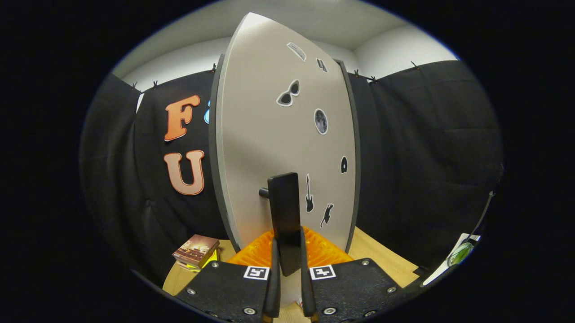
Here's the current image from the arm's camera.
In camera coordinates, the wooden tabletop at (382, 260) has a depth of 0.15 m.
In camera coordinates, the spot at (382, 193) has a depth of 0.33 m.
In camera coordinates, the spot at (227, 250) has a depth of 0.21 m.
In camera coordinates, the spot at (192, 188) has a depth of 0.25 m.
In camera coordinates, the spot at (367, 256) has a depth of 0.17 m.
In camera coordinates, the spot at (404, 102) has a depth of 0.25 m.
